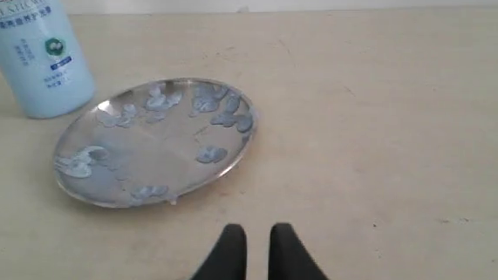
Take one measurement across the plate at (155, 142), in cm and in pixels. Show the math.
True size ≈ 20.0 cm
Edges: (54, 149), (253, 136)
Size in the image = √((253 - 54)² + (149 - 136)²) = 199 px
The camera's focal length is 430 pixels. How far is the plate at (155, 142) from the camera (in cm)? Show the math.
Distance = focal length × true size / size in the image = 430 × 20.0 / 199 = 43.2 cm
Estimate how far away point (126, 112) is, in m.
0.495
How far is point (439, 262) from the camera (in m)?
0.294
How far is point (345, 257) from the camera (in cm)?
30.7
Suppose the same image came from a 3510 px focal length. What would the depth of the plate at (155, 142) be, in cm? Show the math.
Distance = focal length × true size / size in the image = 3510 × 20.0 / 199 = 352.8 cm
